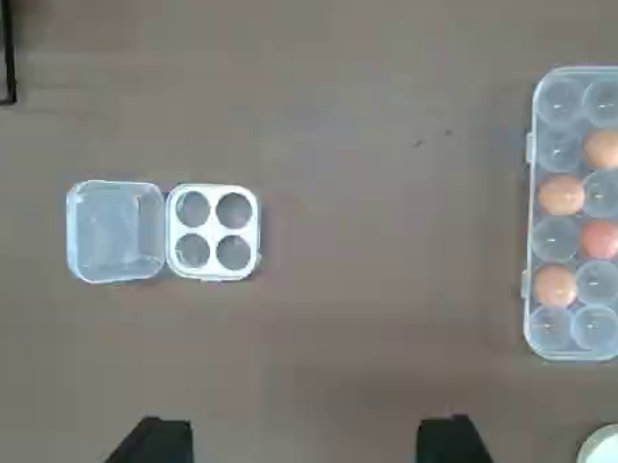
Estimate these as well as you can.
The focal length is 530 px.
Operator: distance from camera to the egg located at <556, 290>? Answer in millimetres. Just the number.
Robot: 547
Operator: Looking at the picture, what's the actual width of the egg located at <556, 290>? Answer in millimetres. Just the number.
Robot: 43
